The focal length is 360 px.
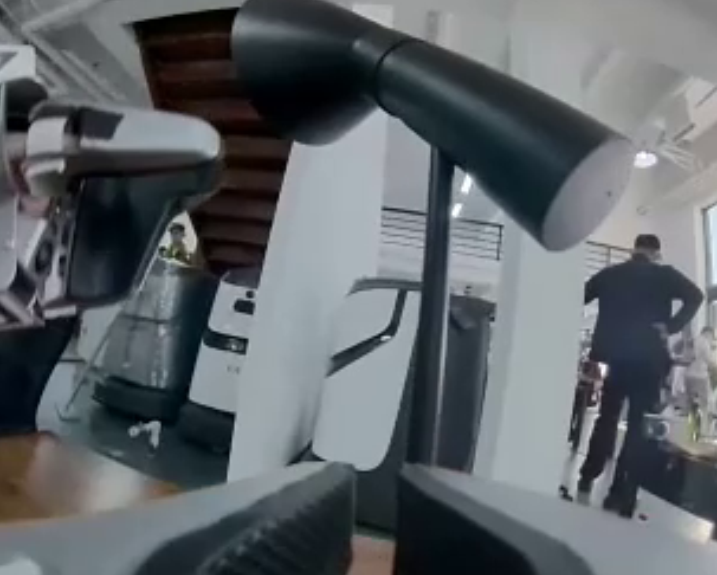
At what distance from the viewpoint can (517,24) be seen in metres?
1.255

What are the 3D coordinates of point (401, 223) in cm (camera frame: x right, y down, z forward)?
(79.3, -119.9, 658.2)

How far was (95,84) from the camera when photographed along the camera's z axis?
89.24 inches

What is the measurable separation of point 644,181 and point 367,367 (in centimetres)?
780.5

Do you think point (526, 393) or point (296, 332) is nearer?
point (526, 393)

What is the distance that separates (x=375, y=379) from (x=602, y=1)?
199.1cm

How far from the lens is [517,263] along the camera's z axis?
3.296 ft

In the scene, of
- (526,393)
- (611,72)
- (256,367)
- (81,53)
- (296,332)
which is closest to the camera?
(526,393)

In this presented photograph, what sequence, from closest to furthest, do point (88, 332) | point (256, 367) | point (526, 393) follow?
1. point (526, 393)
2. point (256, 367)
3. point (88, 332)

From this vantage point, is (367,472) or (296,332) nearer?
(367,472)

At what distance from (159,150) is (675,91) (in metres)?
6.906

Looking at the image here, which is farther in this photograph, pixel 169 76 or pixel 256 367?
pixel 169 76

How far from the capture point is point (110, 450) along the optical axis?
5.080ft

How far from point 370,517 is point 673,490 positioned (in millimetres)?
1057

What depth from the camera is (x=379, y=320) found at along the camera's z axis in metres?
1.486

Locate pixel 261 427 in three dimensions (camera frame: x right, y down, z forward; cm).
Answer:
(-37.4, 53.4, 129.5)

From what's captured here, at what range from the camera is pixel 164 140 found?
18.6 centimetres

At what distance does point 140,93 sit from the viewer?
268.3cm

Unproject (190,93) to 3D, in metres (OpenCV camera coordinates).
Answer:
(-1.199, -1.375, 2.239)

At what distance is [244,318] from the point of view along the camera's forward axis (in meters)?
1.975

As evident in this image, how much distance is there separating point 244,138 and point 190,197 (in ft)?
8.270

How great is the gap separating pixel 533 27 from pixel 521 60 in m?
0.156

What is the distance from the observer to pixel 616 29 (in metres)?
1.264
